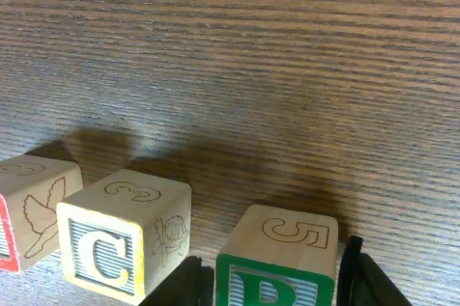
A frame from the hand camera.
Identify the one nearer the gripper fingertips: the block seen at (7, 193) or the cube seen at (277, 255).
The cube
